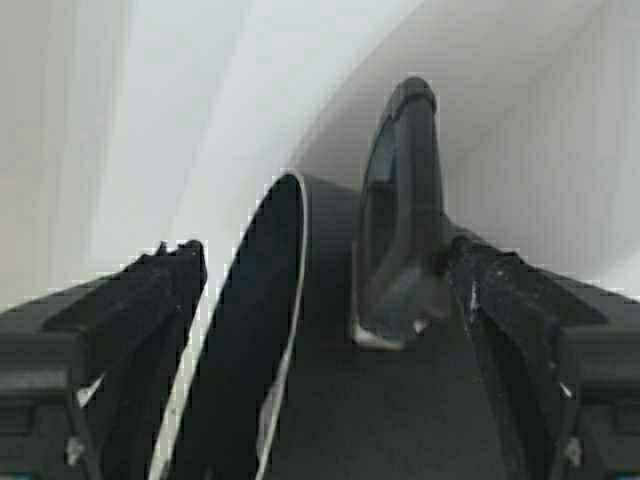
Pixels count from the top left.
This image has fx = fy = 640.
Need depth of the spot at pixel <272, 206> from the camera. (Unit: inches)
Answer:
Roughly 13.9 in.
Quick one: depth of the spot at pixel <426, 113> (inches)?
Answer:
Roughly 7.6 in.
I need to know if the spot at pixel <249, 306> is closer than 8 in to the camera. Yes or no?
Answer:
No.
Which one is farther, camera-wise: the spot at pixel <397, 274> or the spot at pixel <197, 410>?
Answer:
The spot at pixel <197, 410>.
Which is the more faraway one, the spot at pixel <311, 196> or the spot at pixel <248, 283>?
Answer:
The spot at pixel <248, 283>.
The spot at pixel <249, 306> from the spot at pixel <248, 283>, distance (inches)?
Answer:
Roughly 0.6 in.
